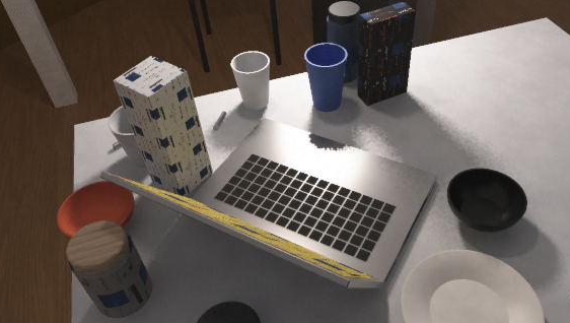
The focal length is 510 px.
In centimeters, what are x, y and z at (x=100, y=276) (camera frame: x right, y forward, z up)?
(-22.0, 62.0, -13.8)

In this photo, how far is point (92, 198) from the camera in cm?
83.3

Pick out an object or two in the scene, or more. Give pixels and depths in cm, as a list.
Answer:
- box [384, 52]: 89.4 cm
- cup [253, 81]: 92.7 cm
- laptop [308, 202]: 79.2 cm
- plate [473, 313]: 64.9 cm

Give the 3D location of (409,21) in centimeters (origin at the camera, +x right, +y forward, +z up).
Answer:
(21.6, 87.2, 24.1)

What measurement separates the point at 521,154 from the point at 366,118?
275 mm

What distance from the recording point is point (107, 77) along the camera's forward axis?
8.954 ft

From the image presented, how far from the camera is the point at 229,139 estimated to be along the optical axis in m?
0.929

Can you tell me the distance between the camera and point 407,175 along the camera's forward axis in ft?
2.680

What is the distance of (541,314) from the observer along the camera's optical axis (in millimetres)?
624

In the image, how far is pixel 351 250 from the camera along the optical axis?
0.723m

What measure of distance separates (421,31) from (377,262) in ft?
6.461

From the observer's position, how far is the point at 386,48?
0.890m

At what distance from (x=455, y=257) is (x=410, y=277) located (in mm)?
75

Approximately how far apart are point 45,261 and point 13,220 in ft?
0.919

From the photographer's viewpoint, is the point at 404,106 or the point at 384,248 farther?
the point at 404,106

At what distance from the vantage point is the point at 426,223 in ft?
2.494

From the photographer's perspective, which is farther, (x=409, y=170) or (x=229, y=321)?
(x=409, y=170)
